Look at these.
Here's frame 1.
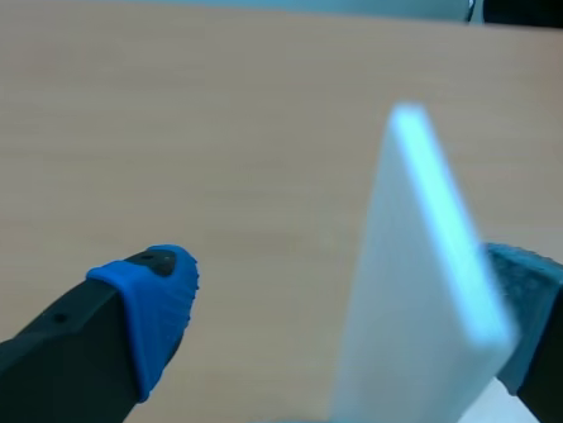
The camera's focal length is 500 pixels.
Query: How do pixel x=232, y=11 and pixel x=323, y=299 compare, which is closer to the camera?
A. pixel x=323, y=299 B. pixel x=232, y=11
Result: A
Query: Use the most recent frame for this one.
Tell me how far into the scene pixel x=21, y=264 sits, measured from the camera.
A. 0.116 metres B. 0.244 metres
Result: B
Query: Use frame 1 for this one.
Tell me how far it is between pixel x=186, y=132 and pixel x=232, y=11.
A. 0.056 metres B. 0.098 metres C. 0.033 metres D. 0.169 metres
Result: D
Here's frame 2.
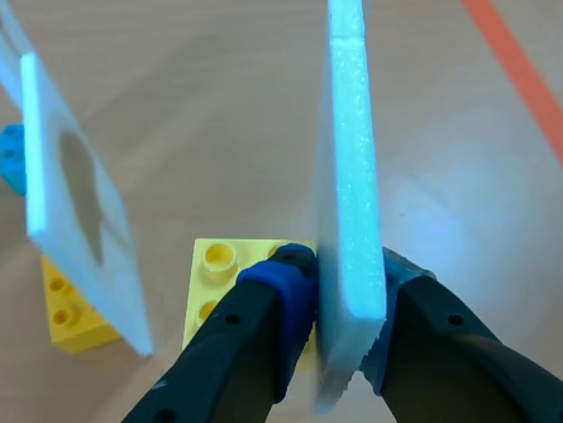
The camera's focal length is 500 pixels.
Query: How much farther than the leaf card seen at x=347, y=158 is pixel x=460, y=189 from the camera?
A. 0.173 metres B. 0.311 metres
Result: A
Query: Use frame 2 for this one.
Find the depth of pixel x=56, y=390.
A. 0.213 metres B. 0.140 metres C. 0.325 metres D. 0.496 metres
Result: A
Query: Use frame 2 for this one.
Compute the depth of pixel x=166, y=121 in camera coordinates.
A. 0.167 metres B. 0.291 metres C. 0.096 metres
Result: B
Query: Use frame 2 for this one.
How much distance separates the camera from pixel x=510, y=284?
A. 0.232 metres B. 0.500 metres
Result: A
